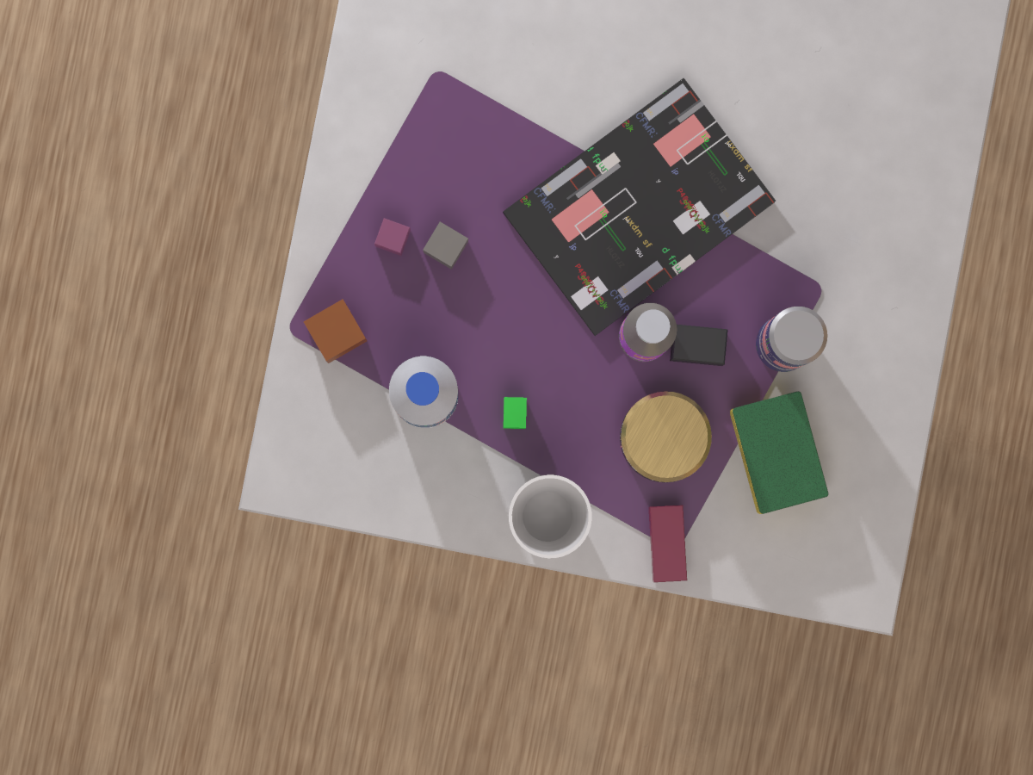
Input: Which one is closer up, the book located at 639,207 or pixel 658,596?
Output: The book located at 639,207
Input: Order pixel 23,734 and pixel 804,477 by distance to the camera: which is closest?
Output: Pixel 804,477
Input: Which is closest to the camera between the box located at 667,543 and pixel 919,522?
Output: The box located at 667,543
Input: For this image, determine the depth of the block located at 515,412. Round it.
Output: 2.7 m
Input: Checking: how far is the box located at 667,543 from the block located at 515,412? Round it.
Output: 0.2 m
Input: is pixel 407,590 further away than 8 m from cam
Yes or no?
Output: No
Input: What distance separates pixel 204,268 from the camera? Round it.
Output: 3.4 m
